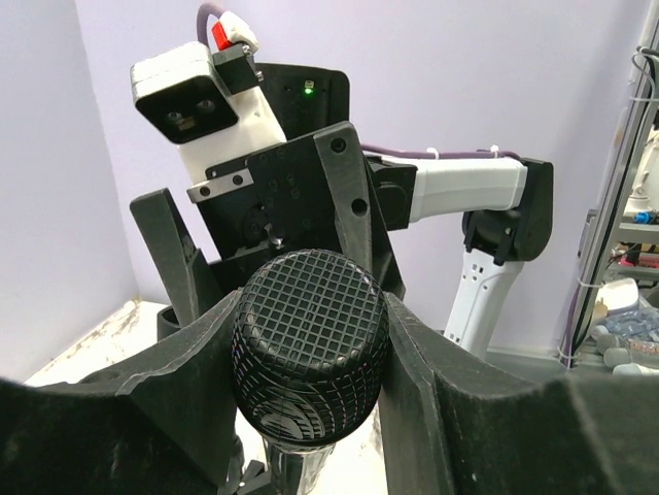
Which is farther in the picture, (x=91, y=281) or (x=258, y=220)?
(x=91, y=281)

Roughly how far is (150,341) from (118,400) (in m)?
0.92

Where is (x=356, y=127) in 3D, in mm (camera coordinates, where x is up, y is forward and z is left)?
(237, 763, -46)

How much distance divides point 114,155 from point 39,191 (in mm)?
200

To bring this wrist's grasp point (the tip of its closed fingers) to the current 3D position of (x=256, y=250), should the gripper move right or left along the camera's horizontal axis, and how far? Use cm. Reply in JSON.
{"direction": "left", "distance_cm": 3.8}

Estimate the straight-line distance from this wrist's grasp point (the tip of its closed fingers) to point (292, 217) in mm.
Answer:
90

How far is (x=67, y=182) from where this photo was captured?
0.81 m

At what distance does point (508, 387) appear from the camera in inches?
2.52

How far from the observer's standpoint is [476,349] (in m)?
0.55

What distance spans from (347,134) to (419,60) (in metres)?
0.58

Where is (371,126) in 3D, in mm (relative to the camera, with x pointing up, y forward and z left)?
(237, 759, -73)

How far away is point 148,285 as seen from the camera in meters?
1.06

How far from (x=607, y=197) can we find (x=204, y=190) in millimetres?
710

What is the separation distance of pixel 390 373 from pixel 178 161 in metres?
0.89

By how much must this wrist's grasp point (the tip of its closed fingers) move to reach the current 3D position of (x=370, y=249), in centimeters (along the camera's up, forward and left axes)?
(2.0, 4.6, -2.5)

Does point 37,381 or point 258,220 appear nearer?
point 258,220

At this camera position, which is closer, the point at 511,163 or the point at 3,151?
the point at 511,163

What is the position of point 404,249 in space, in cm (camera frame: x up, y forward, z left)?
(0.7, 85.7, -15.2)

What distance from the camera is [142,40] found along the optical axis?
791 millimetres

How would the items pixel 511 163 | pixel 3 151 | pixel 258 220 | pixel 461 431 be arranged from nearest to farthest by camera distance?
pixel 461 431 < pixel 258 220 < pixel 511 163 < pixel 3 151

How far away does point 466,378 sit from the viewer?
7.2cm

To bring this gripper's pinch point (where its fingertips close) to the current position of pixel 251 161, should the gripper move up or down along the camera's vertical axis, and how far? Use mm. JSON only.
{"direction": "up", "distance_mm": 68}

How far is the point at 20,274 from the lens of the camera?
73.8 cm

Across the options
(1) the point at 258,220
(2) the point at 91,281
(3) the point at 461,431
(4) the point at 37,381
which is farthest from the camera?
(2) the point at 91,281

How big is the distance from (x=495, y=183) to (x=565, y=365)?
0.59 metres

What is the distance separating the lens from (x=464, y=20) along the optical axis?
2.150ft

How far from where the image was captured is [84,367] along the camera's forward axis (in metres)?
0.80
